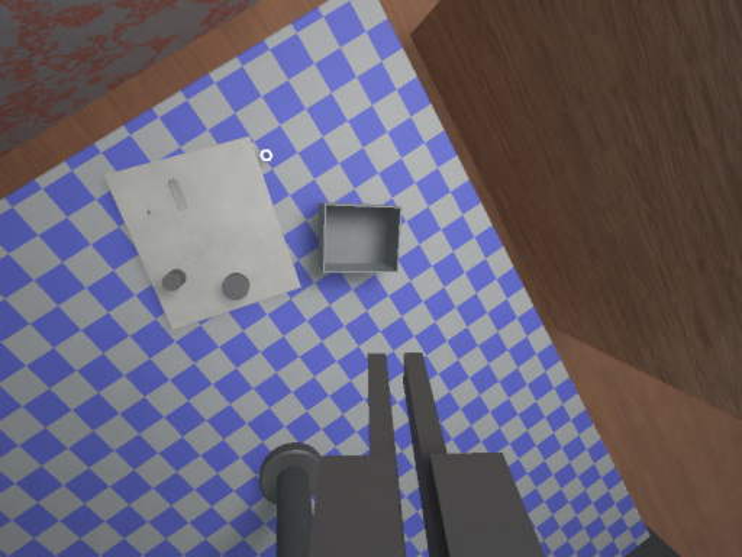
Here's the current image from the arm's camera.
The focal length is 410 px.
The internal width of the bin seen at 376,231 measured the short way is 76 millimeters.
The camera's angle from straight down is 18°.
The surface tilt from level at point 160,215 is 0°.
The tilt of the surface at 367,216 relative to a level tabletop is 0°.
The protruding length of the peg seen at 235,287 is 13 millimeters.
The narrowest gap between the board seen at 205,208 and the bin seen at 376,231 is 30 millimeters.
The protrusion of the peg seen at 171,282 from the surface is 27 millimeters.
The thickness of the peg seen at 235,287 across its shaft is 32 millimeters.
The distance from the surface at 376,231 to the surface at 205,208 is 211 millimeters.
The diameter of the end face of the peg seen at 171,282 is 20 millimeters.
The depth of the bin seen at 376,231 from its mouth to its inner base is 57 millimeters.
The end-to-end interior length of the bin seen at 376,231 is 88 millimeters.
